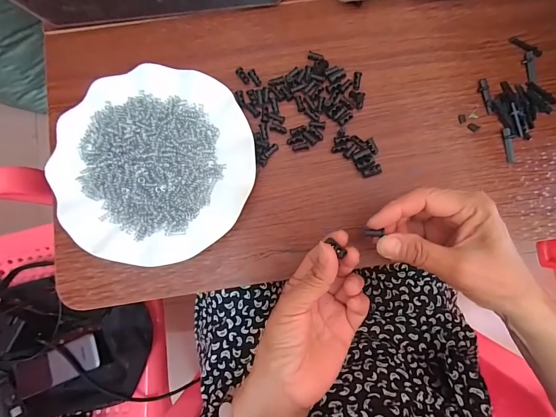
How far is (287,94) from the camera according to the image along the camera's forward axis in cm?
32.9

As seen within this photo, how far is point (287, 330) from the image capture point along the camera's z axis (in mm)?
240

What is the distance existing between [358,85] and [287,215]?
15.3 centimetres

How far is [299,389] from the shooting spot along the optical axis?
0.777ft

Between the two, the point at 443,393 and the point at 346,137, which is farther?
the point at 443,393

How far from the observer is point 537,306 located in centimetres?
21.4

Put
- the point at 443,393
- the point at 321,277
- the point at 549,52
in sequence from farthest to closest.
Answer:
the point at 443,393
the point at 549,52
the point at 321,277

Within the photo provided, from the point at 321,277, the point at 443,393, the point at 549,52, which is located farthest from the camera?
the point at 443,393

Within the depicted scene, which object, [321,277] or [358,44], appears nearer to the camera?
[321,277]

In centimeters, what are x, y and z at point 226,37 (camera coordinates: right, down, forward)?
(-5.4, -18.6, 35.1)

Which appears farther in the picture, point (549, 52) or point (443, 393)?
point (443, 393)

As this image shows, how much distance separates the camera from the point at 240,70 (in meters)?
0.34

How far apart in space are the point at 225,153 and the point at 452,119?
236 mm

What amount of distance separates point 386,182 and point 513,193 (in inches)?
5.22

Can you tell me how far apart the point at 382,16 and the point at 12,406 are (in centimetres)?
72.8

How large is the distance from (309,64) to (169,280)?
0.26m

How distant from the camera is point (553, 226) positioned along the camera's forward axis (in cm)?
29.8

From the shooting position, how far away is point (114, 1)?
0.33 m

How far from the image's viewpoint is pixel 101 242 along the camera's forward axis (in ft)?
1.04

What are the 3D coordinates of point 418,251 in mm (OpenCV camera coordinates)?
(102, 31, 224)

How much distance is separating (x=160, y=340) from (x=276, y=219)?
0.37 meters

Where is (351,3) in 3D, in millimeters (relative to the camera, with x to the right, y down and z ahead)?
(80, -222, 335)

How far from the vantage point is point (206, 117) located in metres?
0.33
